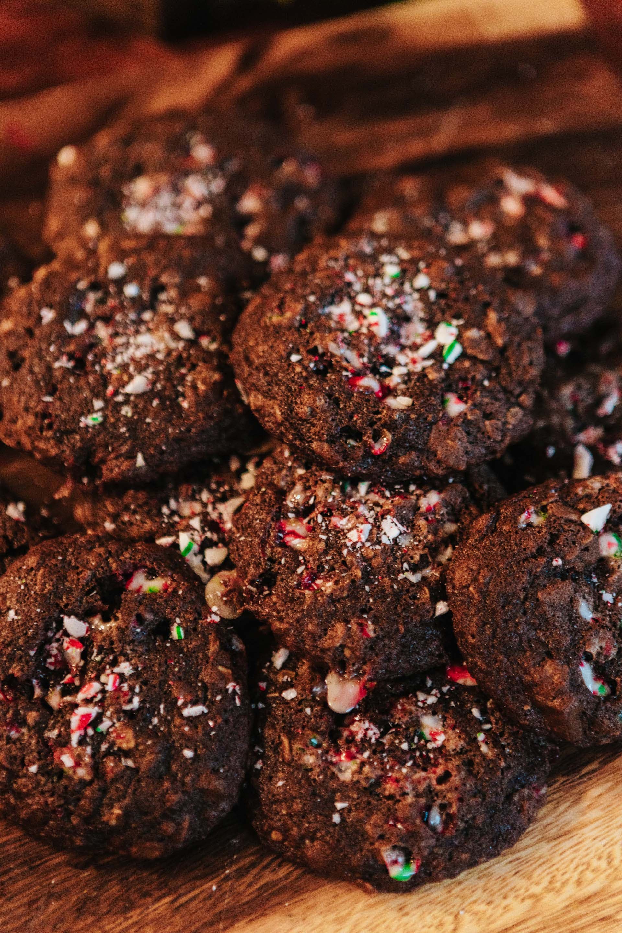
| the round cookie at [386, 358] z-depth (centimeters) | 23.3 |
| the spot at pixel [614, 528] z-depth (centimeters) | 22.6 |
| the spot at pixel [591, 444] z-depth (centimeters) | 25.5 |
